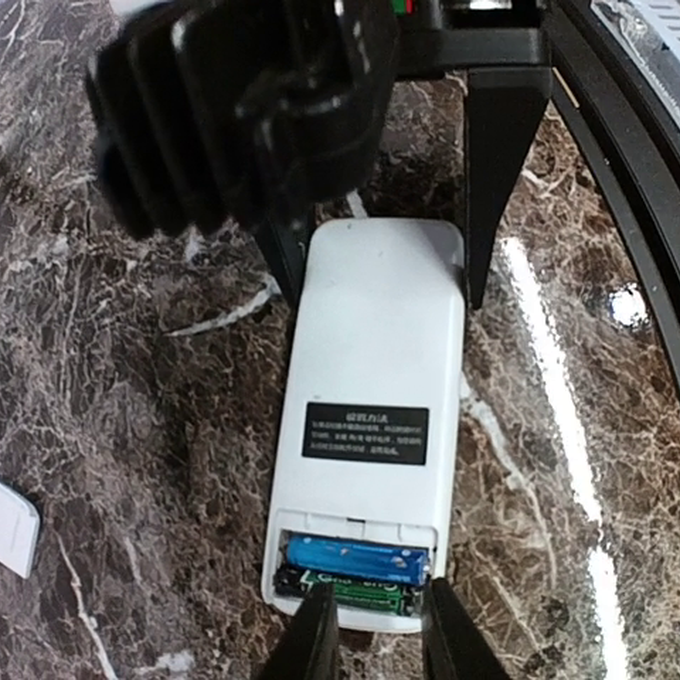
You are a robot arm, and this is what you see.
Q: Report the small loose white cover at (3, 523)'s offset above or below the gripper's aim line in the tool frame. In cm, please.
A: 5.1 centimeters down
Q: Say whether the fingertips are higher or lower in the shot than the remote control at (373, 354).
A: lower
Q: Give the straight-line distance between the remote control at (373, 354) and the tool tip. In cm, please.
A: 7.4 centimeters
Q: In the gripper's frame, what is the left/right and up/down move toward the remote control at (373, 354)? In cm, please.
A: 0.2 centimeters left, 2.4 centimeters up
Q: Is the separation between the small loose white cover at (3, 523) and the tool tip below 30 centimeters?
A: yes
